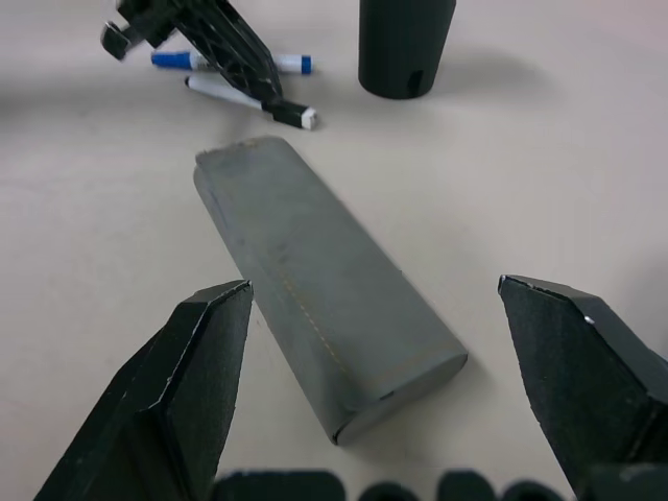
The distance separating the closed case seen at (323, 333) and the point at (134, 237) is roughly 0.117 meters.
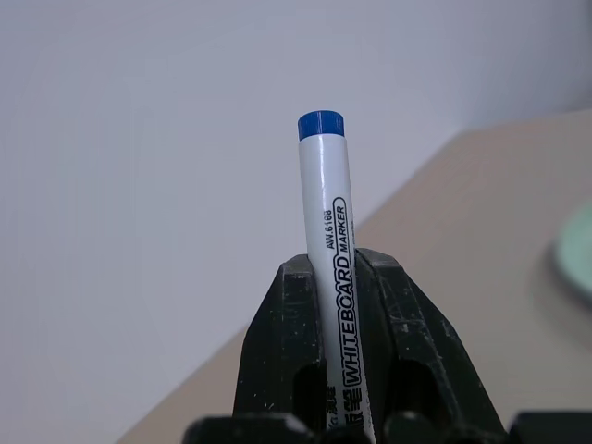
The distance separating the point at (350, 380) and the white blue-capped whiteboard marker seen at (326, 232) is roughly 0.036 meters.
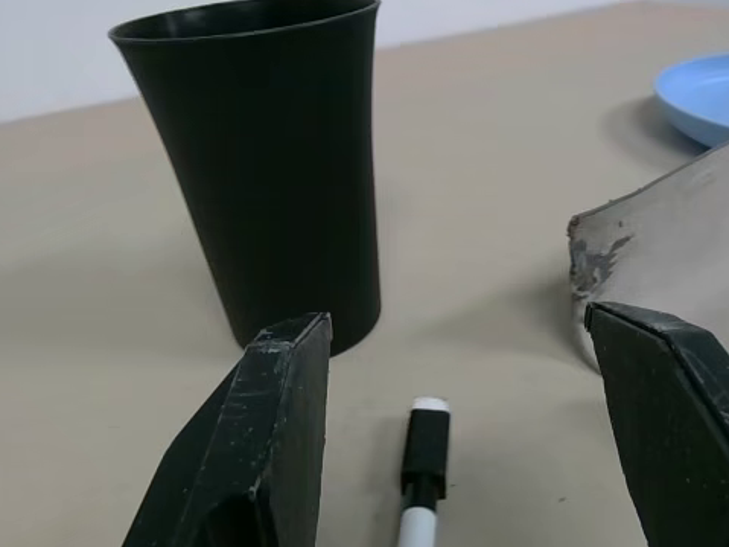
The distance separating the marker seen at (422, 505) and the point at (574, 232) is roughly 0.085 meters.
